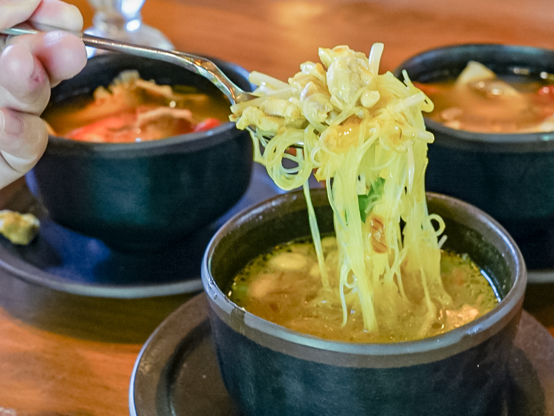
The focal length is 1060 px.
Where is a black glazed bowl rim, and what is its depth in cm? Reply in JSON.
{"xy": [381, 350], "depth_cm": 40.7}
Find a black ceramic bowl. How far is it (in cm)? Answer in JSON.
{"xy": [523, 158], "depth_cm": 53.2}
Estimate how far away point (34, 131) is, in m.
0.500
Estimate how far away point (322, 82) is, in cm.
46.6
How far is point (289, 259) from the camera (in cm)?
50.2
